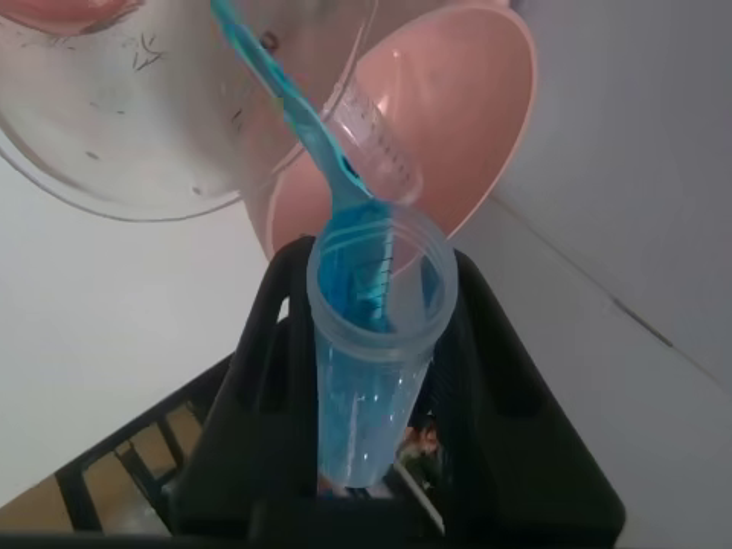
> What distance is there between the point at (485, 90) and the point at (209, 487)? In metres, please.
0.233 metres
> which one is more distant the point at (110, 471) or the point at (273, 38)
The point at (110, 471)
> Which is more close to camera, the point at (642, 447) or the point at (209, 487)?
The point at (209, 487)
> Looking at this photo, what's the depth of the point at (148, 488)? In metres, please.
0.865 metres
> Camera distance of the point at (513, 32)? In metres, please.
0.206 metres
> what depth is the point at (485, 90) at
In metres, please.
0.249 metres
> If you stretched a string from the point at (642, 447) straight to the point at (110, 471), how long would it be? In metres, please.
0.837 metres
